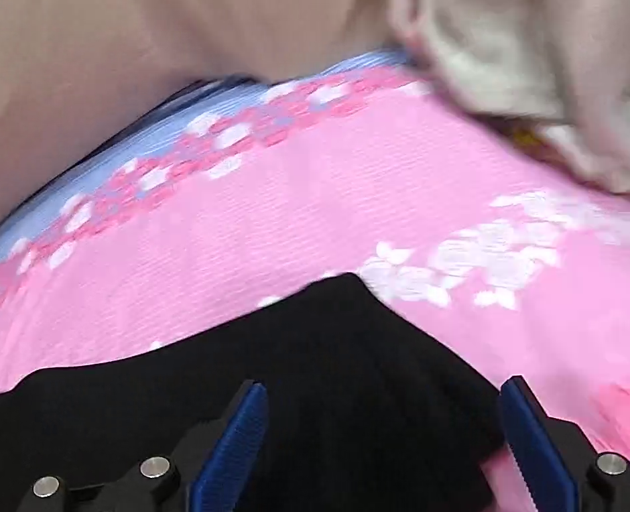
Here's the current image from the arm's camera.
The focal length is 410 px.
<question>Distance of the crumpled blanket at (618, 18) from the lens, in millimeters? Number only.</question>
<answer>148</answer>
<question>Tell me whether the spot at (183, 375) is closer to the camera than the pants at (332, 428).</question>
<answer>no</answer>
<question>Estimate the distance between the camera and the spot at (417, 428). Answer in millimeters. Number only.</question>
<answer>145</answer>
